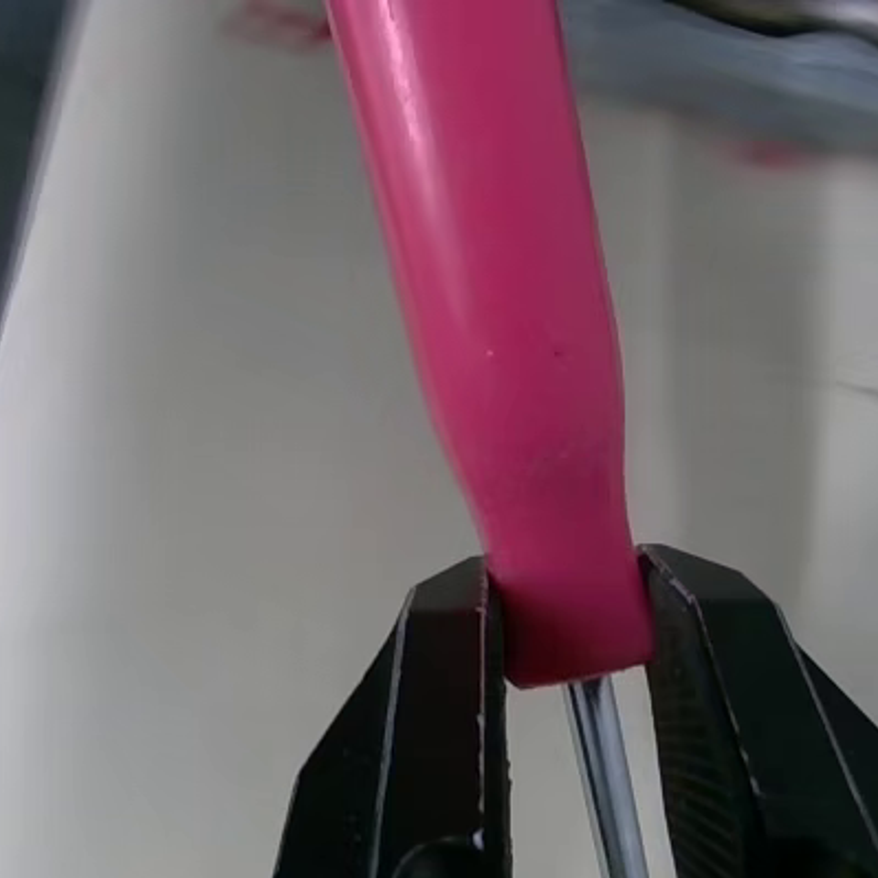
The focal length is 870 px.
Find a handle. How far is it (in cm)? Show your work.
Pixel: (463, 93)
Endpoints: (414, 347), (610, 308)
Size in pixels = sqrt((610 - 414)^2 + (347 - 308)^2) = 200 px
Physical size: about 1.9 cm
Depth = focal length * physical size / size in pixels = 870 * 1.9 / 200 = 8.3 cm
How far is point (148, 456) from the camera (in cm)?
14.2
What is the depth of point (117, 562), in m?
0.14
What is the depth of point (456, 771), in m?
0.06
